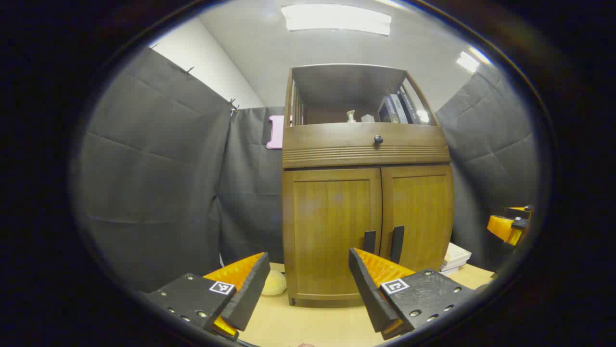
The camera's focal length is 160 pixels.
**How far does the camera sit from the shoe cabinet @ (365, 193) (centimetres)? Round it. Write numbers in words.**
Thirty-nine centimetres.

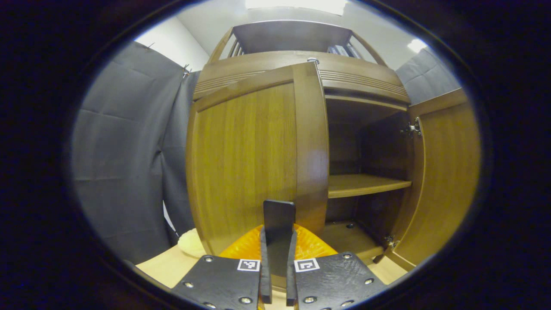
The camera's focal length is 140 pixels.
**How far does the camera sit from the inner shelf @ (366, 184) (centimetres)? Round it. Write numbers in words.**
Thirty centimetres.

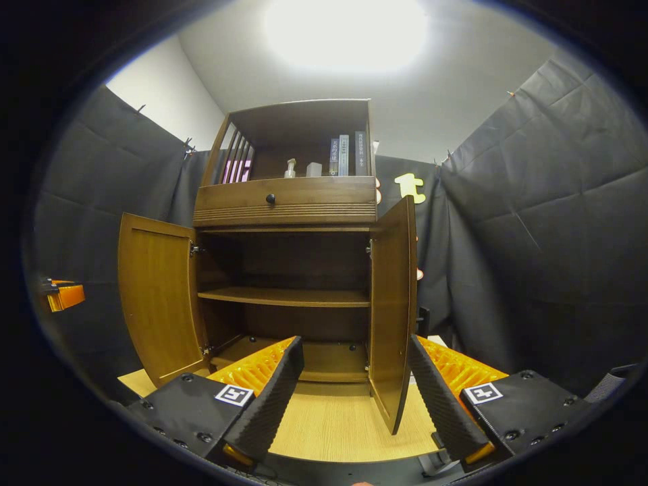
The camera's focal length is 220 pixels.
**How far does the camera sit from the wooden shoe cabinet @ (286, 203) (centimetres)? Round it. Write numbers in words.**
Fifty-eight centimetres.

